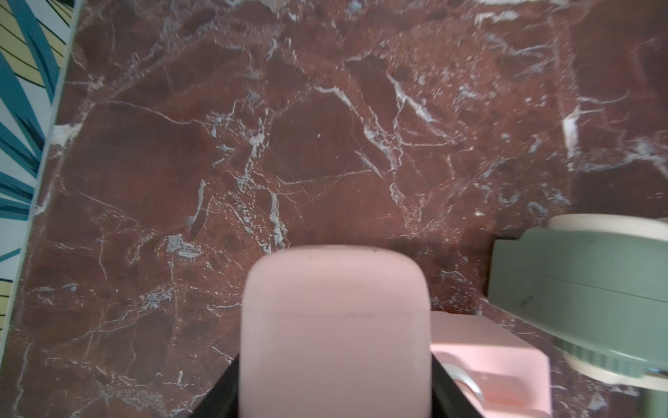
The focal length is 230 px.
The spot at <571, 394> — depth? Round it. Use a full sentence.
Relative to the camera, the spot at <571, 394> sits at a depth of 7 inches.
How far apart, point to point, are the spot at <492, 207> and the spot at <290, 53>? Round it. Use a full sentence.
The straight-line distance between the spot at <492, 207> and the spot at <290, 53> is 9 inches.
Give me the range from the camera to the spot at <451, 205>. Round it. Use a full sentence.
The spot at <451, 205> is at a depth of 8 inches.
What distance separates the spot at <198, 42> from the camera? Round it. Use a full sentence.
The camera is separated from the spot at <198, 42> by 9 inches.
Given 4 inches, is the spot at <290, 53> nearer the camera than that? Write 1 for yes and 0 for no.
0
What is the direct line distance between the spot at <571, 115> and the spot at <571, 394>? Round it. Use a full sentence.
Measured point to point, the spot at <571, 115> and the spot at <571, 394> are 8 inches apart.
